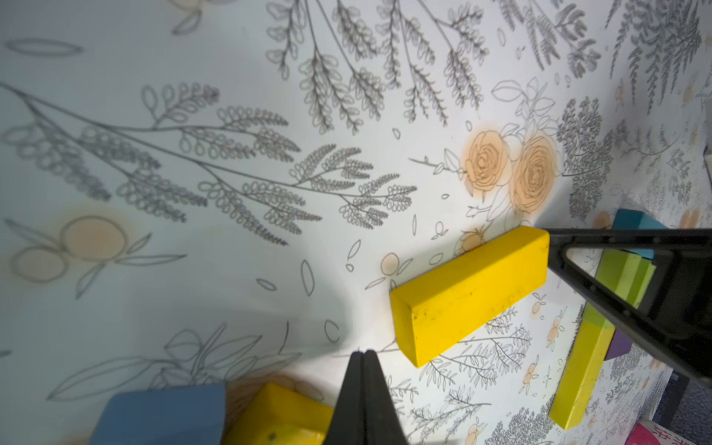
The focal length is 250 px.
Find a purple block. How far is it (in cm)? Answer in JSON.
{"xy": [621, 345], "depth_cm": 22.9}
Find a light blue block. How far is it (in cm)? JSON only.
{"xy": [179, 416], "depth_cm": 6.9}
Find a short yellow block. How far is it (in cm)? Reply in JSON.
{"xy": [283, 418], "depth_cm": 8.0}
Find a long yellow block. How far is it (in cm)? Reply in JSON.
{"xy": [453, 299], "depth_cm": 10.4}
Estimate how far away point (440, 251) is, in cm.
11.6
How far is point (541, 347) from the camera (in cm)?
18.6
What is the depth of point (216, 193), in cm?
7.0
